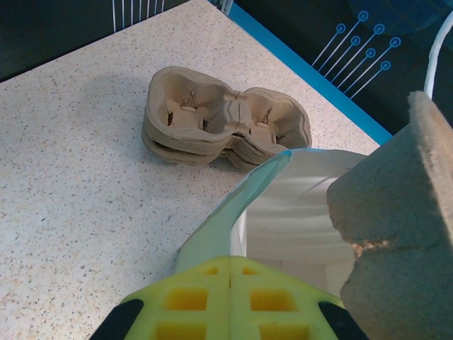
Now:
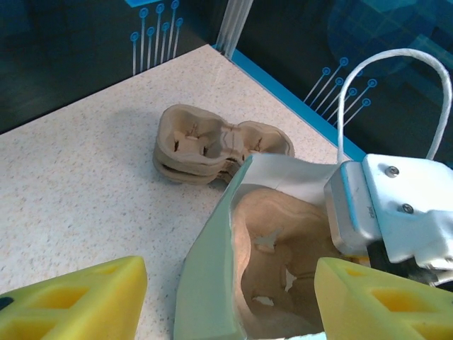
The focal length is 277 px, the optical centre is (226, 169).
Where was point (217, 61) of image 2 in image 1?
[213, 17]
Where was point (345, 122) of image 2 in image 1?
[358, 89]
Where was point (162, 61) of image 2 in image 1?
[148, 15]
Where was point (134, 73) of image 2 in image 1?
[115, 29]
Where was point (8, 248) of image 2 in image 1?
out of view
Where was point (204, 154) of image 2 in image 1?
[205, 129]
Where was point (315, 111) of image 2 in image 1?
[324, 76]
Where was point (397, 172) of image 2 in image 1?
moved
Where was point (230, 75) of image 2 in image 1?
[229, 33]
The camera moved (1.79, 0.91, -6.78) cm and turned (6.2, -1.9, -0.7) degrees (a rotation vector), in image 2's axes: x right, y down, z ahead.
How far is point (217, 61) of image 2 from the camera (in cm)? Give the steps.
Same point in image 1: (213, 17)
Lens distortion: small
Without the rotation = (213, 17) rotated by (-6.2, 1.9, 0.7) degrees = (224, 54)
Disparity in x = 224 - 217 = 7 px, too small to triangulate
Depth by eye ≈ 65.6 cm
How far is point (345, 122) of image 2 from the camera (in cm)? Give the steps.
Same point in image 1: (358, 89)
Lens distortion: small
Without the rotation = (358, 89) rotated by (-6.2, 1.9, 0.7) degrees = (367, 121)
Disparity in x = 367 - 345 = 22 px
Pixels from centre = 367 - 226 = 141 px
Depth = (focal length × move right - pixels from centre × move ahead) / disparity = (277 × 1.79 - 141 × (-6.78)) / 22 = (495.83 - (-955.98)) / 22 = 1451.81 / 22 = 66.0 cm
